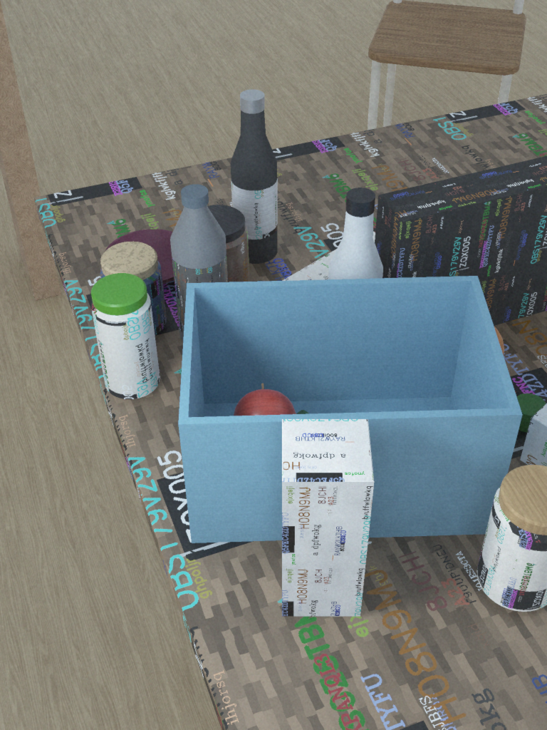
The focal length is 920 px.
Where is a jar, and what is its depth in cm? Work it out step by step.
Location: (125, 335)
Opposite edges: (115, 274), (137, 398)
Size in pixels = √((137 − 115)² + (398 − 274)²) = 126 px
Actual size ≈ 14.7 cm
Distance from the camera = focal length × actual size / size in pixels = 920 × 14.7 / 126 = 107.3 cm
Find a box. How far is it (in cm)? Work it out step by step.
Location: (325, 515)
Opposite edges: (282, 517), (370, 517)
Size in pixels = 370 − 282 = 88 px
Actual size ≈ 7.1 cm
Distance from the camera = focal length × actual size / size in pixels = 920 × 7.1 / 88 = 74.2 cm
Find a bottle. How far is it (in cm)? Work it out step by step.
Location: (256, 179)
Opposite edges: (252, 89), (255, 263)
Size in pixels = √((255 − 252)² + (263 − 89)²) = 174 px
Actual size ≈ 23.5 cm
Distance from the camera = focal length × actual size / size in pixels = 920 × 23.5 / 174 = 124.3 cm
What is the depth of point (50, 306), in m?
2.564
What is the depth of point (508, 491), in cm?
79.2
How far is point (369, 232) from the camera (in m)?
0.970
